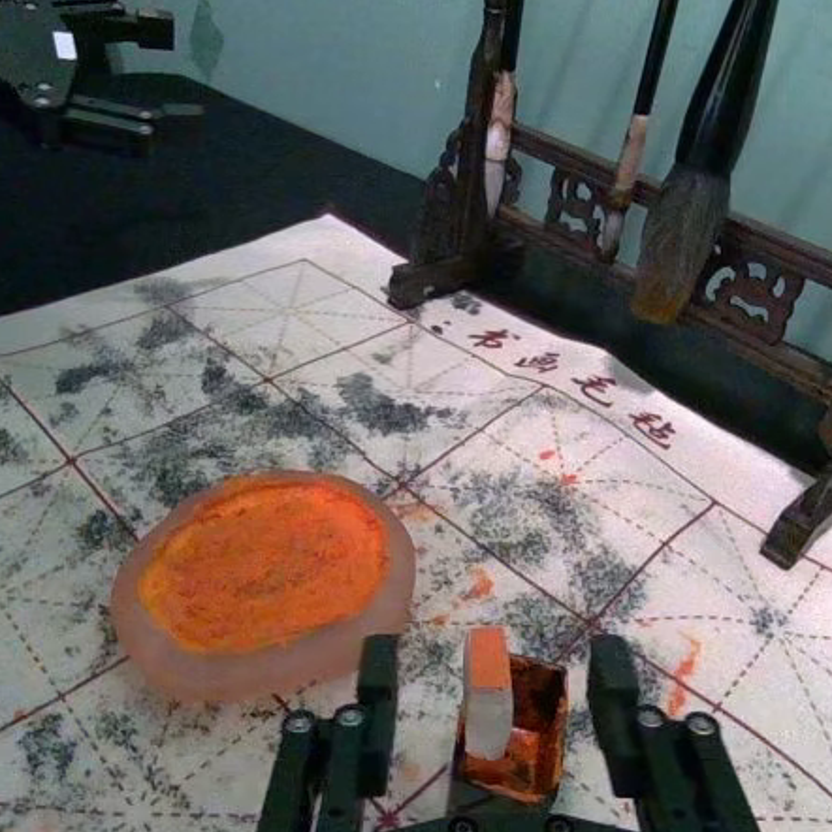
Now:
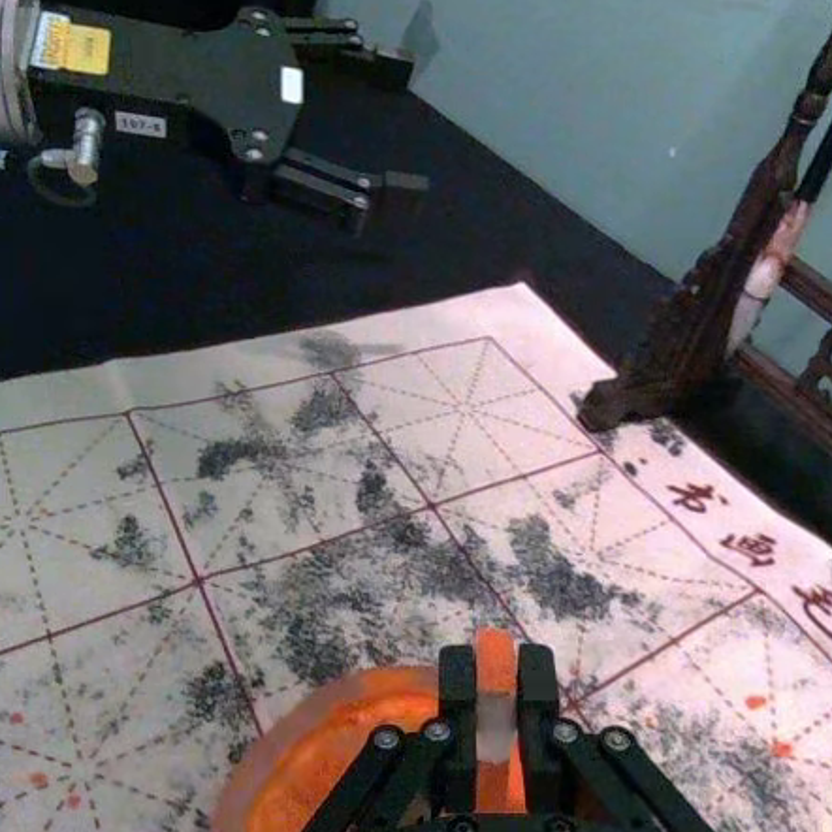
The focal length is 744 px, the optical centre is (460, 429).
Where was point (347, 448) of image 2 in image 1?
[188, 354]
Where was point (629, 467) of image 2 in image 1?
[436, 328]
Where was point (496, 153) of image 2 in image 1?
[295, 123]
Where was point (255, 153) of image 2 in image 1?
[42, 100]
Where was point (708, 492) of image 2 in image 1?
[503, 333]
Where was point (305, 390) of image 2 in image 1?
[145, 321]
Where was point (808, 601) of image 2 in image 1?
[585, 386]
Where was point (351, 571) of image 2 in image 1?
[204, 433]
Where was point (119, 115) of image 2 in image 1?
out of view
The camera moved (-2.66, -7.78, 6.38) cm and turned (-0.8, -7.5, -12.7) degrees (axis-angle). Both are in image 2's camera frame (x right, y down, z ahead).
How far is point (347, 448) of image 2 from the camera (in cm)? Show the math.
Same point in image 1: (188, 354)
Lens distortion: small
With the camera's turn undone = (188, 354) rotated by (0.8, 7.5, 12.7) degrees = (316, 301)
Disparity in y = 301 - 448 = -147 px
Pixels from centre = 301 - 429 = -128 px
Depth = (focal length * move down - pixels from centre * move ahead) / disparity = (744 * (-7.78) - (-128) * 6.38) / (-147) = (-5788.32 - (-816.64)) / (-147) = -4971.68 / (-147) = 33.8 cm
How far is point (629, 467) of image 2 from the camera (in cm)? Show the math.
Same point in image 1: (436, 328)
Lens distortion: small
With the camera's turn undone = (436, 328) rotated by (0.8, 7.5, 12.7) degrees = (557, 325)
Disparity in y = 325 - 467 = -142 px
Pixels from centre = 325 - 429 = -104 px
Depth = (focal length * move down - pixels from centre * move ahead) / disparity = (744 * (-7.78) - (-104) * 6.38) / (-142) = (-5788.32 - (-663.52)) / (-142) = -5124.8 / (-142) = 36.1 cm
